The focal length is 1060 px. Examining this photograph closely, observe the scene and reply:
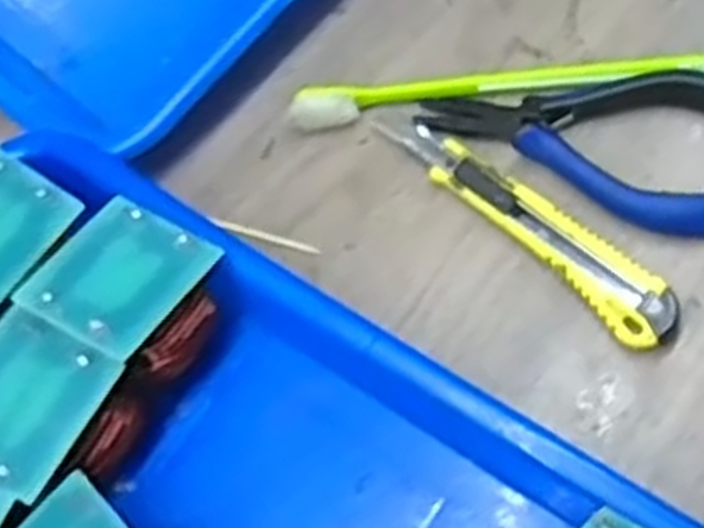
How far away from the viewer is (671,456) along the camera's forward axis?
352mm

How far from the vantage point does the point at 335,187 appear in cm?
42.7

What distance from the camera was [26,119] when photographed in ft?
1.45

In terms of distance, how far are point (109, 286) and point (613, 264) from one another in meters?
0.17

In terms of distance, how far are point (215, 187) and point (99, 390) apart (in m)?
0.10

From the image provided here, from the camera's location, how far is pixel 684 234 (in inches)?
14.77

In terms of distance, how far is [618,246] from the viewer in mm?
382

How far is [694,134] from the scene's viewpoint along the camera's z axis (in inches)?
15.26

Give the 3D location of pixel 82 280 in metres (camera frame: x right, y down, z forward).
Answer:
(-0.082, 0.003, 0.373)

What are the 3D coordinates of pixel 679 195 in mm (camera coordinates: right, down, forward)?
(120, -24, 375)

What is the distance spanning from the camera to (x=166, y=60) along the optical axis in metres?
0.46

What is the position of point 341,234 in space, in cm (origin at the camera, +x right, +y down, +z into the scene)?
(-0.2, -1.2, 41.6)

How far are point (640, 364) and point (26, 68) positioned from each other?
0.28 m

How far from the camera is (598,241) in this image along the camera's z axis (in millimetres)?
376

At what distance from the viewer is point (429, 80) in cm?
41.9

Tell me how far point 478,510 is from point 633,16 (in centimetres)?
20.5

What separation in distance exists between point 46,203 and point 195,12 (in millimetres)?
122
